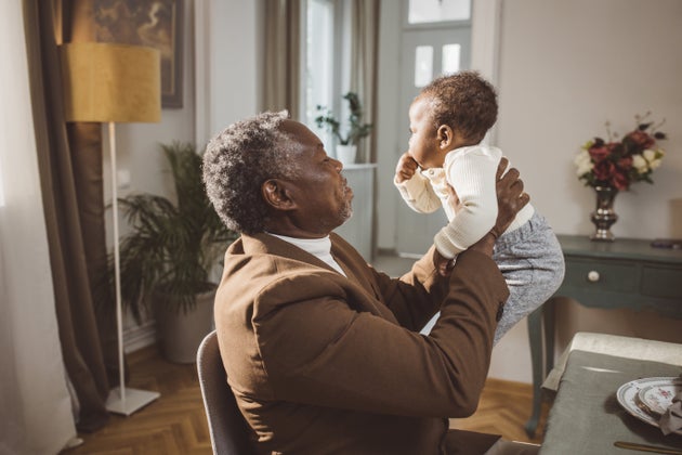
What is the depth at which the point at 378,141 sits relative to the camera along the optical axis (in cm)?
589

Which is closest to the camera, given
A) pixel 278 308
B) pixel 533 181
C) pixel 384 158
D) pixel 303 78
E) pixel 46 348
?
pixel 278 308

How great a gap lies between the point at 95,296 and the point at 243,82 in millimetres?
1756

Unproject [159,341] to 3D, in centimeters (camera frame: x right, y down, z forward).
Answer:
(-109, 69, 372)

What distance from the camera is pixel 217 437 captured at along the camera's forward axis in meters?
1.06

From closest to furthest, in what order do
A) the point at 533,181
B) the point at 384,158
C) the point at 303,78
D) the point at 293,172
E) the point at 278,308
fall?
the point at 278,308
the point at 293,172
the point at 533,181
the point at 303,78
the point at 384,158

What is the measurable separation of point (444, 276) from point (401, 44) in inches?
186

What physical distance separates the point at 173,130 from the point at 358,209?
6.35ft

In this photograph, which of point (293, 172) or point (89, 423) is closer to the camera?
point (293, 172)

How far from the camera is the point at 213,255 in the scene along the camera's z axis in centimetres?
366

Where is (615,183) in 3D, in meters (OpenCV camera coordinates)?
(1.21, -0.19, 2.72)

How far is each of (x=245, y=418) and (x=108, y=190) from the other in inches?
102

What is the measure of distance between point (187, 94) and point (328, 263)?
296 centimetres

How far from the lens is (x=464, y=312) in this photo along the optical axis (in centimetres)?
103

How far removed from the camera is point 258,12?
431cm

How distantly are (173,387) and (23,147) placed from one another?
4.84 ft

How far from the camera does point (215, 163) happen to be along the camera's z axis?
1.10m

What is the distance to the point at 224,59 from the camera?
3.91 m

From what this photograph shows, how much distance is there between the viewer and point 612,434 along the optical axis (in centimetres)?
100

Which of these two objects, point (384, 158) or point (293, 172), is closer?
point (293, 172)

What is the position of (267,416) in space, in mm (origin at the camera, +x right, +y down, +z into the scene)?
(-122, 315, 1032)

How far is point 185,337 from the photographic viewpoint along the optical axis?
11.6 feet

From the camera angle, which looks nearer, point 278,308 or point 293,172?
point 278,308
